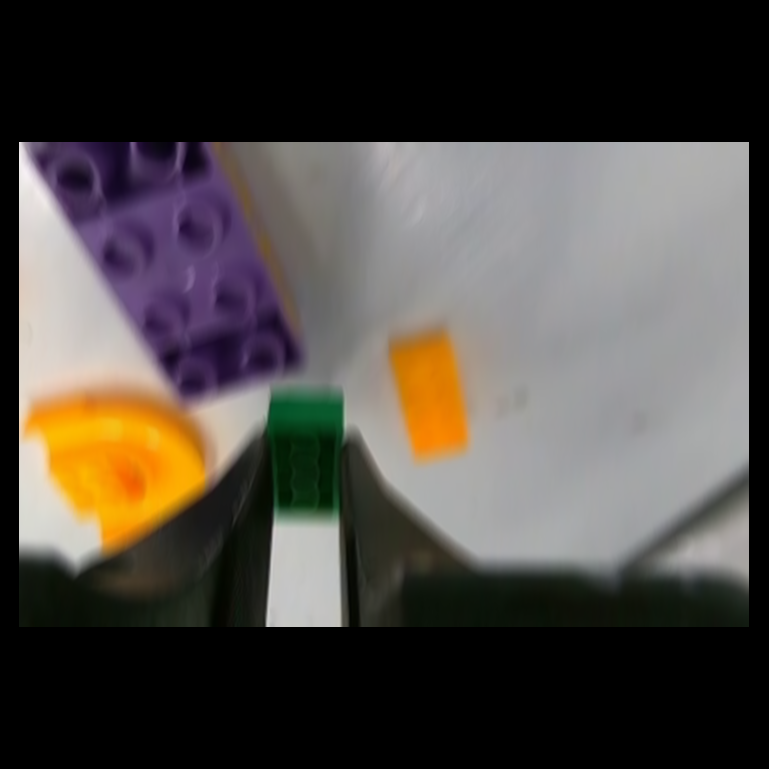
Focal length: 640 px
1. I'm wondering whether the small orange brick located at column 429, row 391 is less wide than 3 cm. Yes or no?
yes
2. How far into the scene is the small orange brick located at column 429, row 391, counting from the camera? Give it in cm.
16.4 cm
